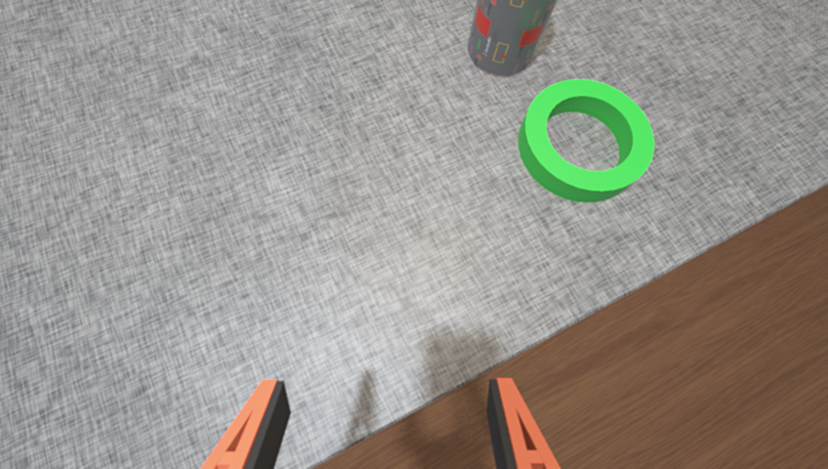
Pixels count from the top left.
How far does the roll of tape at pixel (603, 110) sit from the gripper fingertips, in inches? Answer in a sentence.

The separation between the fingertips and the roll of tape at pixel (603, 110) measures 13.7 inches.

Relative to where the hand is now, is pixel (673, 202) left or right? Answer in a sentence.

The side of the gripper that pixel (673, 202) is on is the right.

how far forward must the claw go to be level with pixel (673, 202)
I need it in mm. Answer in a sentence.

The remaining forward travel before the fingers are even with pixel (673, 202) is 244 millimeters.

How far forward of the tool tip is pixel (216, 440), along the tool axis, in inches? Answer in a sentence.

Along the gripper's pointing direction, pixel (216, 440) lies ahead of the fingertips by 3.6 inches.

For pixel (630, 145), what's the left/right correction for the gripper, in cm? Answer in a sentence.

The lateral offset of pixel (630, 145) from the gripper fingertips is 19.7 centimeters to the right.

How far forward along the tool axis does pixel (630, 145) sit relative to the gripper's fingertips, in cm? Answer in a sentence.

The forward distance from the fingertips along the gripper's pointing direction to pixel (630, 145) is 26.3 centimeters.

